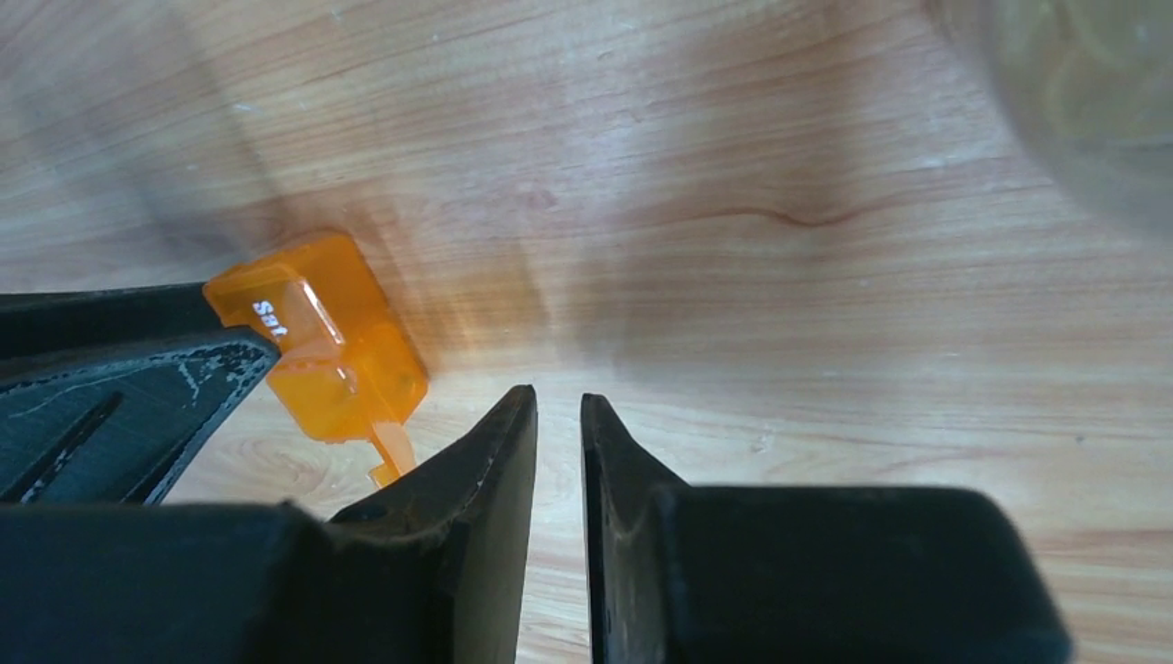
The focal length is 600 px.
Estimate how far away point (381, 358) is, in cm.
16.4
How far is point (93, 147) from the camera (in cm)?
17.9
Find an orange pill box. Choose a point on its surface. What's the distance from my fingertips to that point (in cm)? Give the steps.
Where the fingertips would meet: pixel (556, 400), depth ≈ 14.9 cm
Orange pill box: pixel (347, 379), depth ≈ 16.0 cm
Forward = object depth - fingertip depth = 16.0 - 14.9 = 1.1 cm
Right of the fingertips ≈ -5.7 cm
Down from the fingertips ≈ -0.4 cm
Distance = √(forward² + right² + down²) = √(1.1² + (-5.7)² + (-0.4)²) = 5.8 cm
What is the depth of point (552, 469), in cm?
19.0
